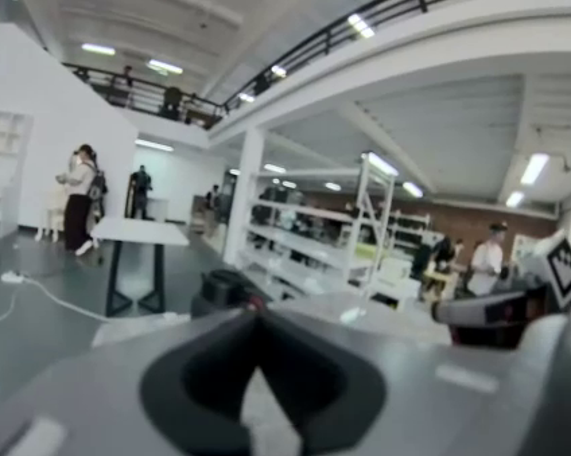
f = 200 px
Identify the one closer to the camera: the point at (319, 102) or the point at (124, 105). Answer in JSON.
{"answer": "point at (319, 102)"}
From the camera, how far is the point at (171, 311) (feet)? Answer in JSON.
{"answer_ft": 5.4}
Ranking the point at (399, 94) and the point at (125, 71) by distance from the camera, which comes out farther? Answer in JSON.
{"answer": "point at (125, 71)"}
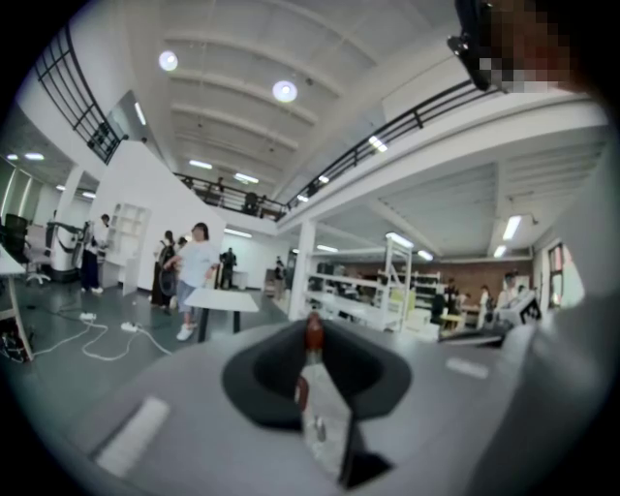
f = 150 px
Identify the one closer to the camera: the point at (317, 165) or the point at (419, 150). Answer in JSON.
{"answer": "point at (419, 150)"}
From the camera, how far is the point at (387, 182) (feet)? Answer in JSON.
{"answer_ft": 5.2}
Ranking the point at (396, 195) and the point at (178, 245) by distance from the camera, which comes out farther? Answer in JSON.
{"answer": "point at (178, 245)"}
